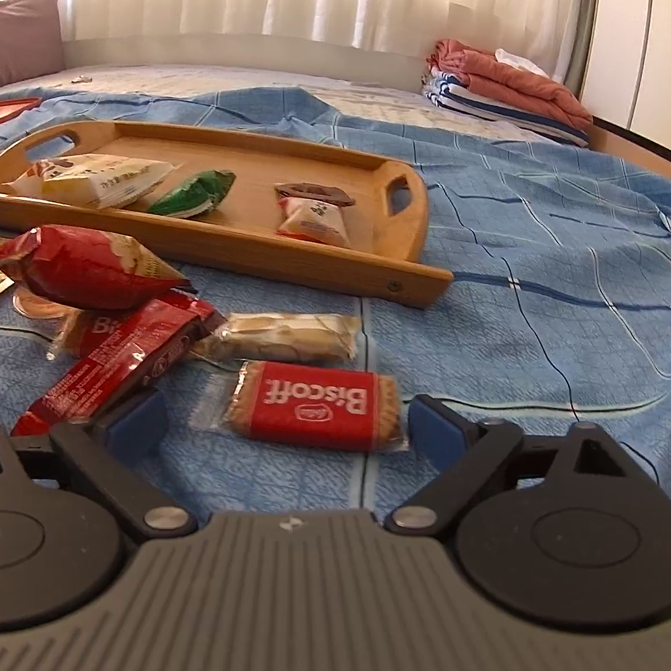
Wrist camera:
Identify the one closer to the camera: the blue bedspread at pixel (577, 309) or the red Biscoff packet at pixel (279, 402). the red Biscoff packet
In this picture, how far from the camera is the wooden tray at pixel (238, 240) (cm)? 23.1 cm
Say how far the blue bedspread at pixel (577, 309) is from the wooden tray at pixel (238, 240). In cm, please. 23.4 cm
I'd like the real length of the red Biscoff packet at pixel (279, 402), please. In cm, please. 6.1 cm
